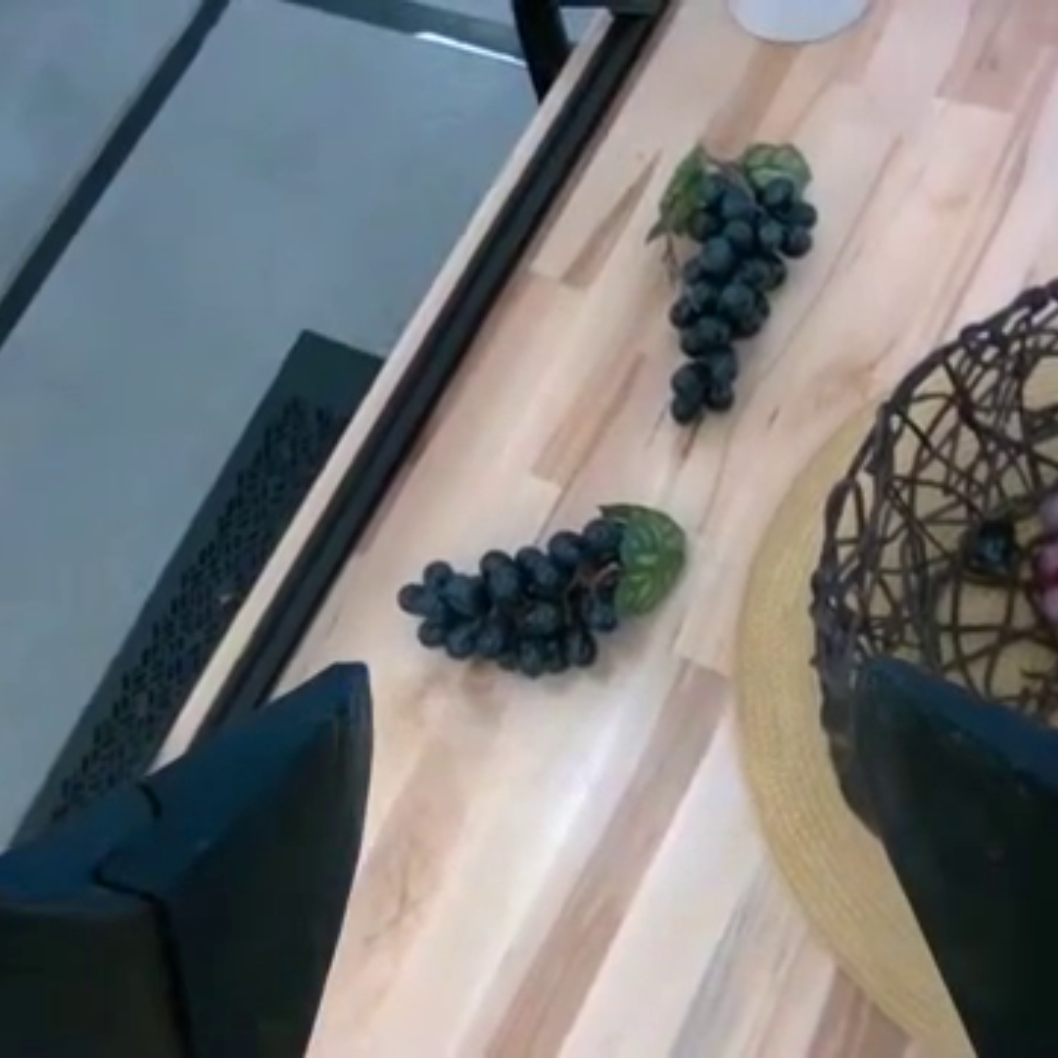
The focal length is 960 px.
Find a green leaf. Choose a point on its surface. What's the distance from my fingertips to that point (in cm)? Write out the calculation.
Where the fingertips would meet: at (611, 705), depth ≈ 11.0 cm
Green leaf: at (653, 539), depth ≈ 47.1 cm
Ahead = object depth - fingertip depth = 47.1 - 11.0 = 36.1 cm
Right of the fingertips ≈ 5.4 cm
Down from the fingertips ≈ -1.9 cm
Total distance = √(ahead² + right² + down²) = √(36.1² + 5.4² + (-1.9)²) = 36.6 cm
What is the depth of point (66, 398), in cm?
176.4
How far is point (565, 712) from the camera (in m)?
0.495
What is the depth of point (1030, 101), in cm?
54.1
